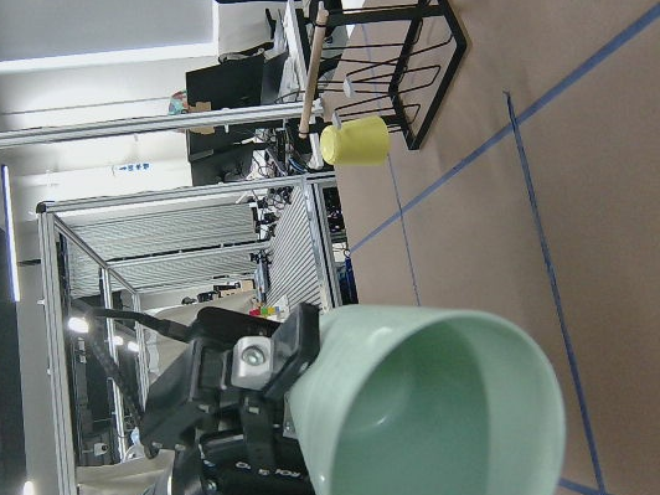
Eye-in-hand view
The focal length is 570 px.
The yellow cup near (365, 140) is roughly 6.7 cm across.
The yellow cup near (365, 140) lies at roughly 84.6 cm from the camera.
